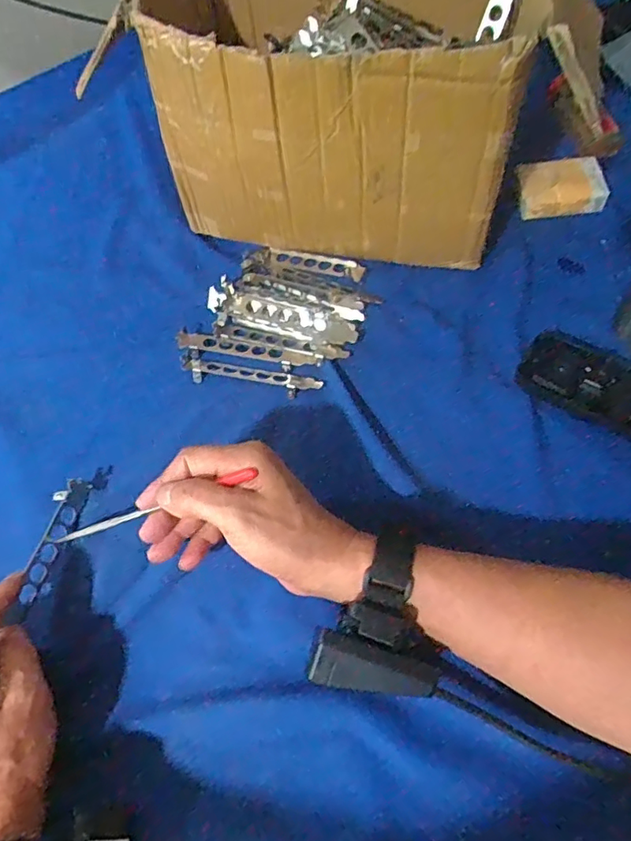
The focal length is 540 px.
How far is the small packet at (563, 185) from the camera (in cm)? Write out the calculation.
Opposite edges: (518, 199), (609, 188)
Actual size ≈ 8.6 cm
Size in the image = √((609 - 518)² + (199 - 188)²) = 92 px
Depth = focal length · actual size / size in the image = 540 · 8.6 / 92 = 50.5 cm
